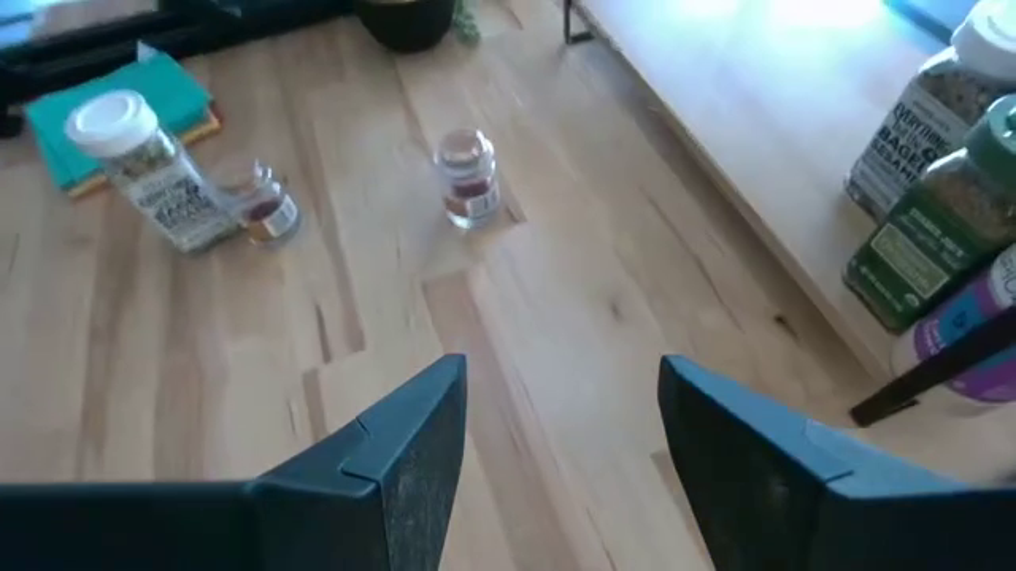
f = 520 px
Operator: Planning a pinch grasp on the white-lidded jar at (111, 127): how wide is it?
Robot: That'd be about 4.5 centimetres.
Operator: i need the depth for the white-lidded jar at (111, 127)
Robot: It's roughly 29.1 centimetres from the lens.
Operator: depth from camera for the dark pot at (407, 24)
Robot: Estimated at 45.7 centimetres.
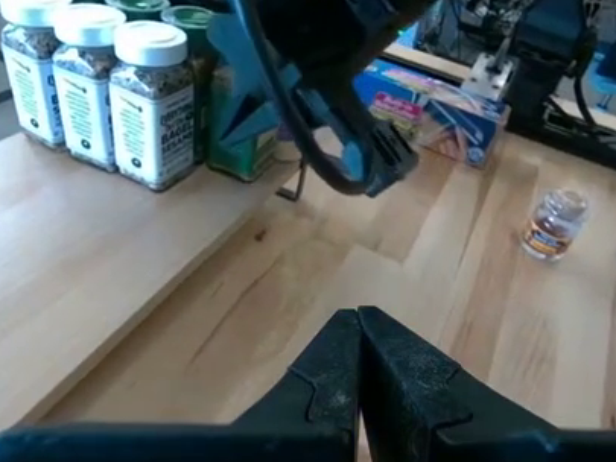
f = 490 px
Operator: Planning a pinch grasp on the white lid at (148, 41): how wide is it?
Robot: That'd be about 4.2 centimetres.
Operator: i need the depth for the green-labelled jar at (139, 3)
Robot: It's roughly 33.9 centimetres from the lens.
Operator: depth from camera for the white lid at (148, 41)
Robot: Estimated at 29.5 centimetres.
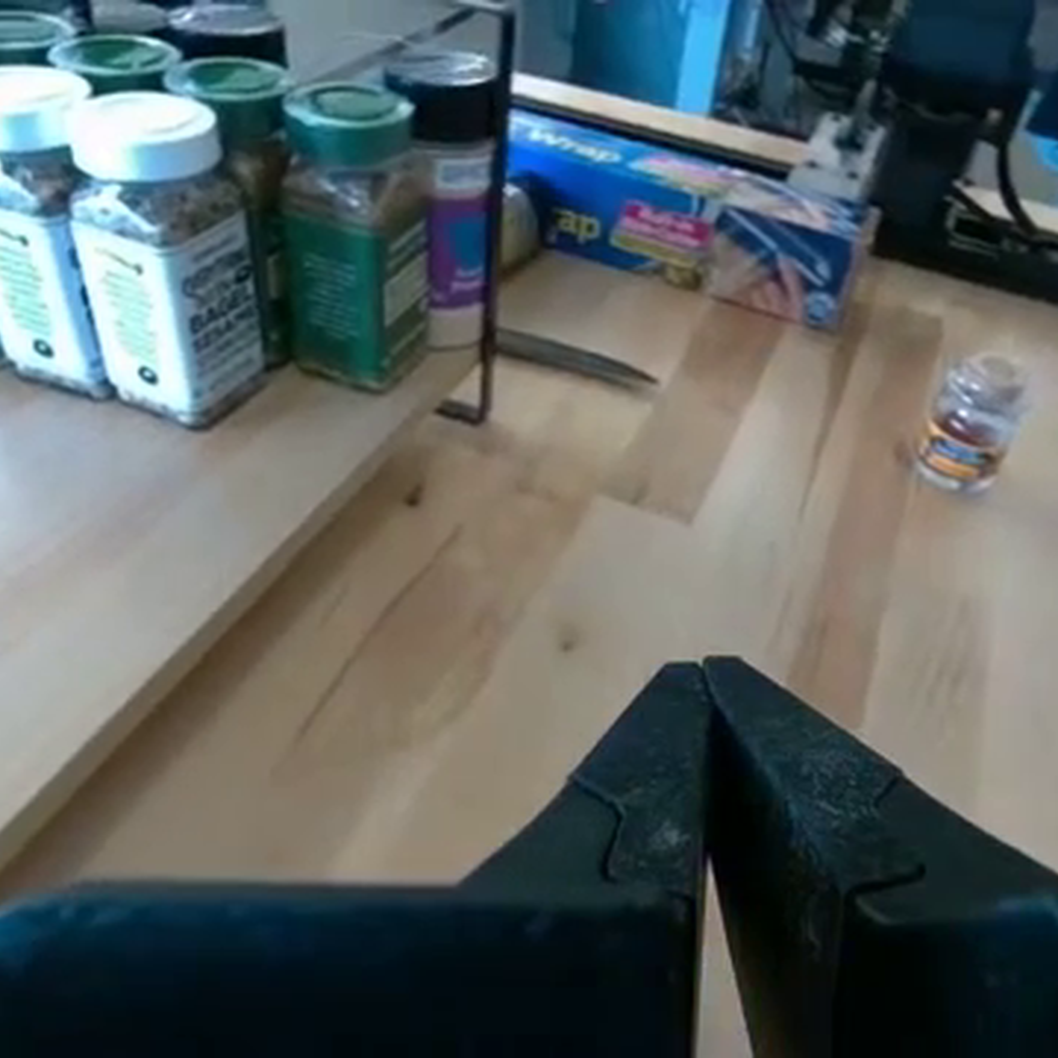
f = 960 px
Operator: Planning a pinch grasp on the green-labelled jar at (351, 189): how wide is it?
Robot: That'd be about 4.9 centimetres.
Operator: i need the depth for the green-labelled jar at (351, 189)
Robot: It's roughly 32.2 centimetres from the lens.
